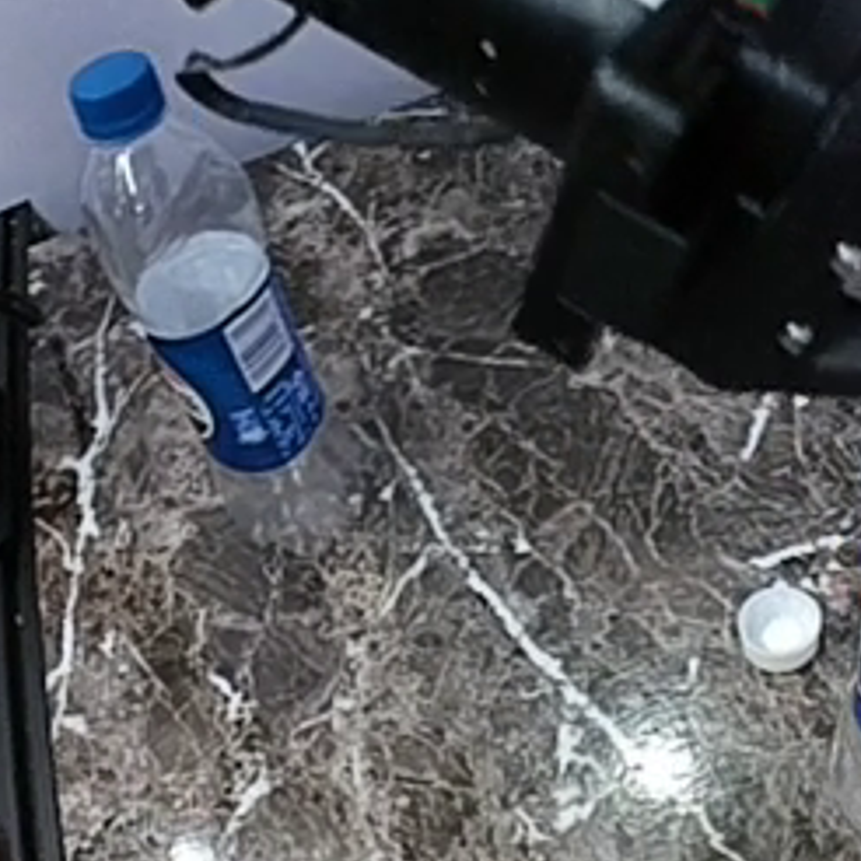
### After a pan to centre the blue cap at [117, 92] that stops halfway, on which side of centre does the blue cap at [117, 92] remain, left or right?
left

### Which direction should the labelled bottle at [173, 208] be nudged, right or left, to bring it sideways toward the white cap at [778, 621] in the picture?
right

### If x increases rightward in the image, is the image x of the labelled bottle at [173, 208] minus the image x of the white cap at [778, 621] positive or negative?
negative

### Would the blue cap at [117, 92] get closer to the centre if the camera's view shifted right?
no

